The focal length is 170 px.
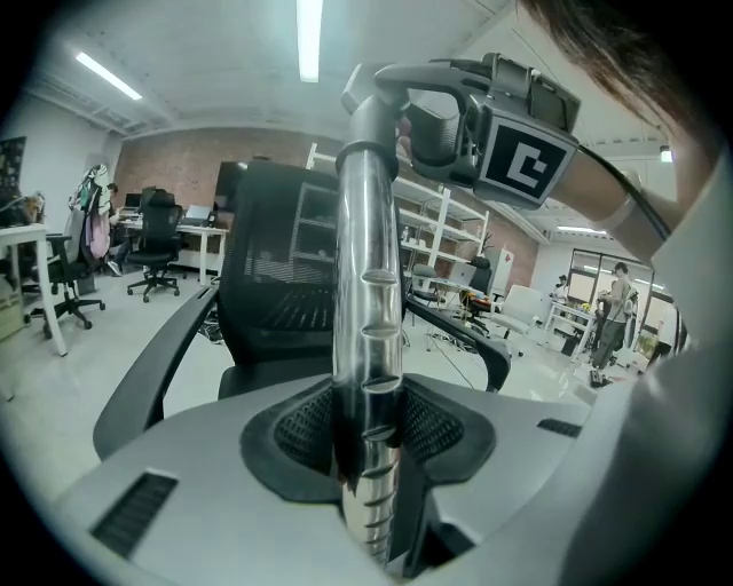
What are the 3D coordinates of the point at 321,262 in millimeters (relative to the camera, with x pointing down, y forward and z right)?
(-71, 439, -115)

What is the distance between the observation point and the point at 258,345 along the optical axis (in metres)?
0.368

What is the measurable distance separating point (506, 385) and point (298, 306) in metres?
1.841

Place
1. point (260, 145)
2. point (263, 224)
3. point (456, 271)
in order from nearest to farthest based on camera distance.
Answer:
point (263, 224), point (456, 271), point (260, 145)

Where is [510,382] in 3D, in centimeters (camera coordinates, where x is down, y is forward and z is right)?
(87.3, 124.0, 135.3)

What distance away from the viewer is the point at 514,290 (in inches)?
83.12

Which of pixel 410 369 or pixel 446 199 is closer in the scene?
pixel 410 369

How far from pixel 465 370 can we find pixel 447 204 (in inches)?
95.38

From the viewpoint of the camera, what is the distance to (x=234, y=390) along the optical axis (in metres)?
0.296

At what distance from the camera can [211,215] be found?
6.705 ft

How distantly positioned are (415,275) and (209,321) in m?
2.483

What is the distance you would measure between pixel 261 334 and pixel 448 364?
160.6 centimetres

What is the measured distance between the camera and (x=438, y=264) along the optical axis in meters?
3.476

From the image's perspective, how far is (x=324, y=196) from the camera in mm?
458

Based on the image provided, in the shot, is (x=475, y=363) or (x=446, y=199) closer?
(x=475, y=363)

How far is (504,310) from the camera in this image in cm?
215.2

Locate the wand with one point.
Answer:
[367, 342]

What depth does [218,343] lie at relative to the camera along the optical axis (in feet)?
3.364
